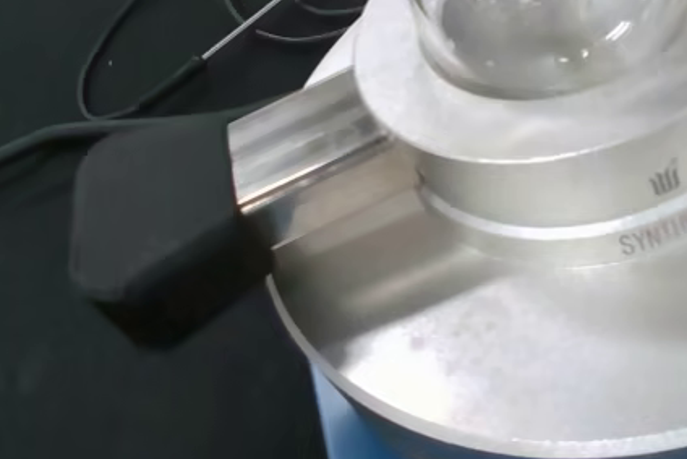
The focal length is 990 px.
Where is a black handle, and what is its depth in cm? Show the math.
Pixel: (167, 250)
Endpoints: (69, 266), (236, 208)
Size in the image = √((236 − 69)² + (266 − 208)²) = 177 px
Physical size ≈ 3.0 cm
Depth = focal length × physical size ÷ size in the image = 990 × 3.0 ÷ 177 = 16.8 cm
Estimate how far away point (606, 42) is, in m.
0.15
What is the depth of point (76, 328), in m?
0.35
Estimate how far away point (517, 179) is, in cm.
15.2
